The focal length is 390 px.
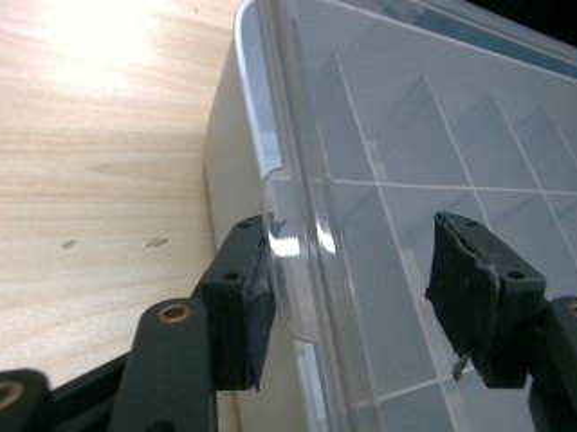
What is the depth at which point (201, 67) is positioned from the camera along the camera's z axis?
0.234m

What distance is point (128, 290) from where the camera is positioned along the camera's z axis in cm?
16.4

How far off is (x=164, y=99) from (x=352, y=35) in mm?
104

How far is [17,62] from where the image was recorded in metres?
0.189

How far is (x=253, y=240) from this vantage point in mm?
88

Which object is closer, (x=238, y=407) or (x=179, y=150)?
(x=238, y=407)

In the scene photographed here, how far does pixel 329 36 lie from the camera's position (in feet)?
0.555

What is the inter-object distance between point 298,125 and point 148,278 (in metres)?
0.107

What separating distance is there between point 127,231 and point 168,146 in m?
0.051

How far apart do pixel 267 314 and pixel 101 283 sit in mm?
105

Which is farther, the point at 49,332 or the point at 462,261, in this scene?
the point at 49,332

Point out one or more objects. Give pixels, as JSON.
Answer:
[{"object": "lid", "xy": [482, 162]}]

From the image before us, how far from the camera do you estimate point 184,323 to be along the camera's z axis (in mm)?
65

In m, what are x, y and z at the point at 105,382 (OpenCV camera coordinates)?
(-0.029, 0.026, 0.063)

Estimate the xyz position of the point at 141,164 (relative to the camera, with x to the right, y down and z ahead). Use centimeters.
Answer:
(-6.9, -2.4, 19.1)

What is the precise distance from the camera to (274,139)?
0.313 ft

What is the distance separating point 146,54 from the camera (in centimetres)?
22.2
